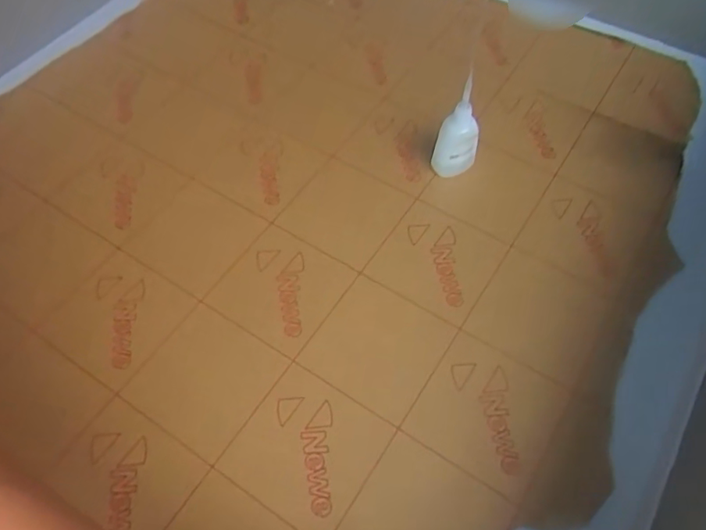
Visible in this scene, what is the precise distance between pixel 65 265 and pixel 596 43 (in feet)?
1.943

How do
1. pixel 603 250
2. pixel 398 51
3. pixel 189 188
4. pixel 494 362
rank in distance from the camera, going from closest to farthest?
1. pixel 494 362
2. pixel 603 250
3. pixel 189 188
4. pixel 398 51

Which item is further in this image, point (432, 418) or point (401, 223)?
point (401, 223)

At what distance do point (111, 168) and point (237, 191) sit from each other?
0.132m

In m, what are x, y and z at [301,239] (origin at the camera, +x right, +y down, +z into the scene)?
(-0.047, -0.023, 0.511)

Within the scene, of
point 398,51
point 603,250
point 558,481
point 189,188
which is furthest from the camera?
point 398,51

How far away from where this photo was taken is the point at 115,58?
641 millimetres

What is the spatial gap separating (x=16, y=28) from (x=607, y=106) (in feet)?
3.048

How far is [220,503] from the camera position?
1.312ft

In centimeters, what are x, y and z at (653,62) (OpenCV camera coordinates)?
(31.9, -21.4, 59.6)

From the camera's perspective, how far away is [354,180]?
1.804 ft

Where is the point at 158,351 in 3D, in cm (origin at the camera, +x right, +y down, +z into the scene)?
(-15.8, 7.0, 45.6)

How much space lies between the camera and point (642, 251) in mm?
492

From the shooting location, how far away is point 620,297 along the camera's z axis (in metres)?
0.471

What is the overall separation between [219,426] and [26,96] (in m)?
0.433

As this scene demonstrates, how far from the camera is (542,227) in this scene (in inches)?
19.93

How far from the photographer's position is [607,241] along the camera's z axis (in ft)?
1.641

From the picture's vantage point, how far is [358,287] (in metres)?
0.488

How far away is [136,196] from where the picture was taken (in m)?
0.539

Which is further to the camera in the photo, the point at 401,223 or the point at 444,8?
the point at 444,8

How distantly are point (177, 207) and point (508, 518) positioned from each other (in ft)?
1.271

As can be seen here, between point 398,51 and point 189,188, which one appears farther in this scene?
point 398,51

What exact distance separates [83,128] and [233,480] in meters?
0.407
